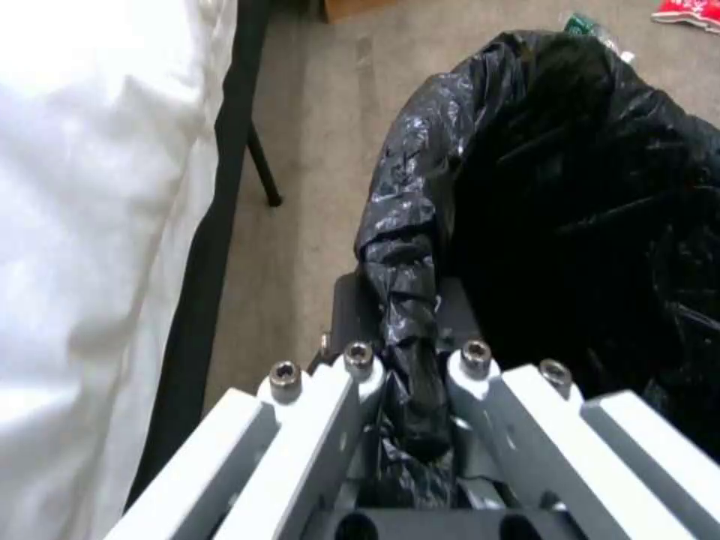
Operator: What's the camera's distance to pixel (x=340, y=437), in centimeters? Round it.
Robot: Roughly 8 cm from the viewpoint.
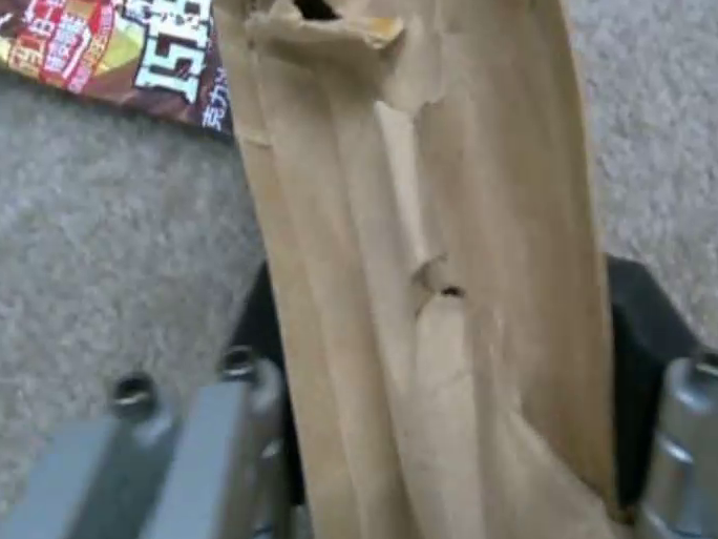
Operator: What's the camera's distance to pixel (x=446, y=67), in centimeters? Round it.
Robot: Roughly 10 cm from the viewpoint.
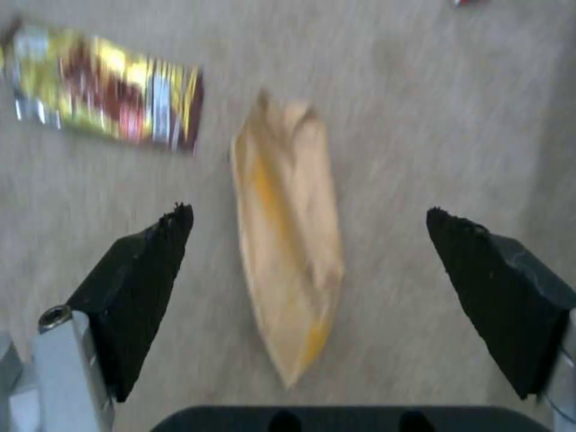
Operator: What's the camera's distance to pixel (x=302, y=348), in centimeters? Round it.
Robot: Roughly 22 cm from the viewpoint.
